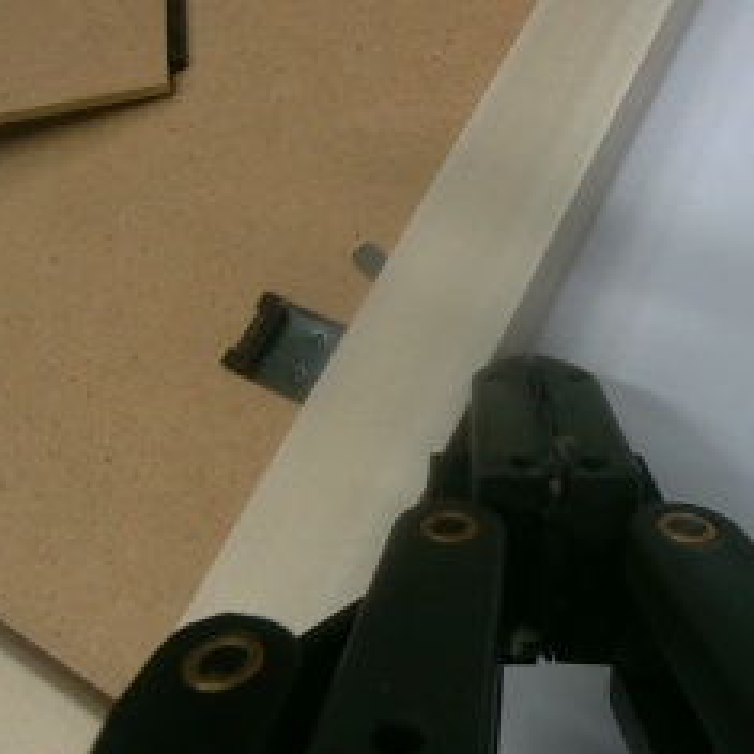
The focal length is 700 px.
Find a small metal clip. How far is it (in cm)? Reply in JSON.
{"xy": [280, 348], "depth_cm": 12.2}
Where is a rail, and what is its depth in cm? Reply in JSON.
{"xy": [486, 303], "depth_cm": 10.3}
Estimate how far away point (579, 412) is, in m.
0.09
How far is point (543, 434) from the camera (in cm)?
8.2
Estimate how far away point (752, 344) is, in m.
0.12
